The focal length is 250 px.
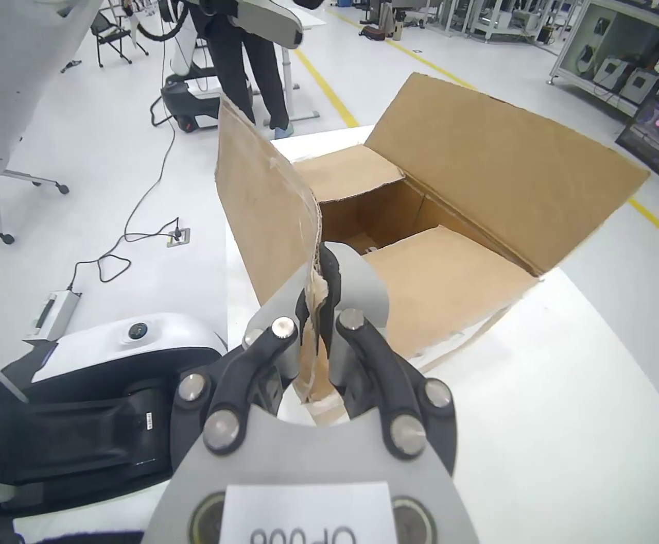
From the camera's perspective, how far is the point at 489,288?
0.740 feet

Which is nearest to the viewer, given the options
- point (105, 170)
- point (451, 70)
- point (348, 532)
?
point (348, 532)

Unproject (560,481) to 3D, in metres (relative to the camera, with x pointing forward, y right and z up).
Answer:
(0.253, 0.290, -0.262)

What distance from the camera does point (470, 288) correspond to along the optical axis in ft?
0.748

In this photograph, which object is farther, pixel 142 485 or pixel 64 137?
pixel 64 137

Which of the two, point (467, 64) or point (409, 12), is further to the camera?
point (409, 12)

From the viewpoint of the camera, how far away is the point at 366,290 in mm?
94

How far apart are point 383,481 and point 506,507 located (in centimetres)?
36.5

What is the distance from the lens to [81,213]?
4.833 ft

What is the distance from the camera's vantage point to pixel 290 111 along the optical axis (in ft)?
6.739

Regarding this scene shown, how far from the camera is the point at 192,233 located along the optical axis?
1.336 m

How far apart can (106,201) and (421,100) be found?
1938 millimetres

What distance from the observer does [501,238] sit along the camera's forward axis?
244 millimetres

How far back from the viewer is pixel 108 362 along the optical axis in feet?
1.990

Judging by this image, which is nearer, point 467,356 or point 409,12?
point 467,356

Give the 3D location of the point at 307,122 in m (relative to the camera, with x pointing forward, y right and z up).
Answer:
(2.018, -0.112, 1.165)

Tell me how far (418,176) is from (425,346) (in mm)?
220

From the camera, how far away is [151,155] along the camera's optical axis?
180.2 cm

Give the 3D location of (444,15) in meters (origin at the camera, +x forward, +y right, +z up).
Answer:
(3.433, 1.921, 3.819)

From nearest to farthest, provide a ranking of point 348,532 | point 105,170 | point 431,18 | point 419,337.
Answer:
point 348,532, point 419,337, point 105,170, point 431,18

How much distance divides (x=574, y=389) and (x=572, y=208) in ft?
0.934

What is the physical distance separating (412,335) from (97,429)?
77.3 cm

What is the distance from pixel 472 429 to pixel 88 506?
729 millimetres
